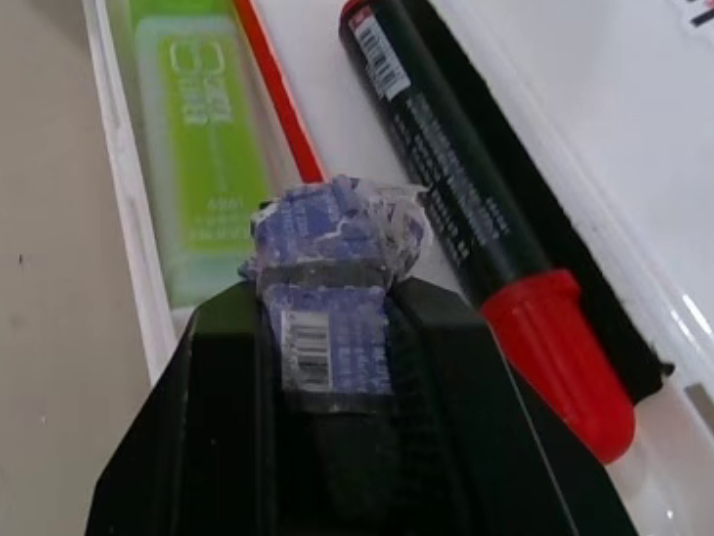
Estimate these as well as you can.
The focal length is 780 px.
Pick the nearer of pixel (272, 443) and pixel (308, 69).
pixel (272, 443)

Pixel (77, 411) vs pixel (268, 225), which is nearer the lens?
pixel (268, 225)

Pixel (265, 120) vs pixel (558, 364): is the first one farther from the camera?
yes

At what distance from the camera does pixel (319, 384) appear? Spell it out.
seventy-nine millimetres

What distance separates pixel (308, 69) from pixel (77, 411)? Spell it out.
one hundred ten millimetres

